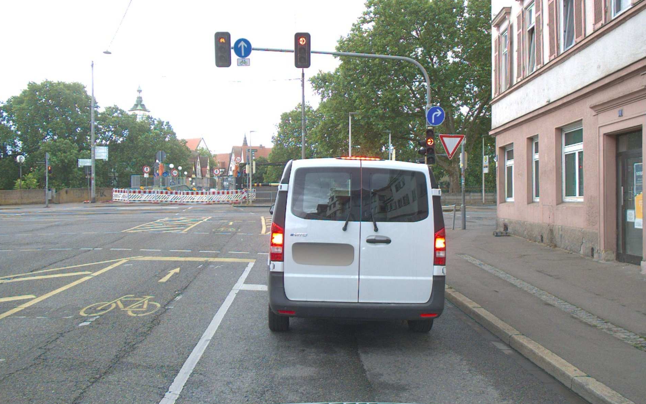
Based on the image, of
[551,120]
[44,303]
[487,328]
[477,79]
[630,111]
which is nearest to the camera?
[487,328]

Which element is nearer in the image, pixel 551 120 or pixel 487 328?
pixel 487 328

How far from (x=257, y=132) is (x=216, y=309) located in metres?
33.8

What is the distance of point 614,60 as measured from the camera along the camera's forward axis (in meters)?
11.0

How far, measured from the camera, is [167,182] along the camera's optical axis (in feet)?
165

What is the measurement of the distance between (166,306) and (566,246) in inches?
395

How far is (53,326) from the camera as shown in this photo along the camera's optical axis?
6.29 meters

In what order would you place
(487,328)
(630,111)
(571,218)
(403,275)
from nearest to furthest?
1. (403,275)
2. (487,328)
3. (630,111)
4. (571,218)

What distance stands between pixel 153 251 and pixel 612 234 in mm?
10125

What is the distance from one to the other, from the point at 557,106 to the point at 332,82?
106ft

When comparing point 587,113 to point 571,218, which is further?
point 571,218

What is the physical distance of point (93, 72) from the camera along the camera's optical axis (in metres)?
45.8

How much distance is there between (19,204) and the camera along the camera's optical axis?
44.7 m

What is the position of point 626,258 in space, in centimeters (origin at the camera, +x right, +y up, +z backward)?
(613, -108, -1109)

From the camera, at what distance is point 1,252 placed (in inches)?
518

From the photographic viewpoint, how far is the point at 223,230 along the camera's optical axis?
19108 millimetres

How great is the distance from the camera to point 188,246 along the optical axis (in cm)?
1410

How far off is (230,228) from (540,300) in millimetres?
13671

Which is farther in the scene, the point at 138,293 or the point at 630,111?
the point at 630,111

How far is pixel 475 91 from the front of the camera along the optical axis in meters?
49.3

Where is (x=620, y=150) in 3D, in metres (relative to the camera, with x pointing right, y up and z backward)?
(6.15, 1.01, -11.31)

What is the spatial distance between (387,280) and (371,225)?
543mm

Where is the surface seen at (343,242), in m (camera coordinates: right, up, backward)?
(0.20, -0.38, -5.42)
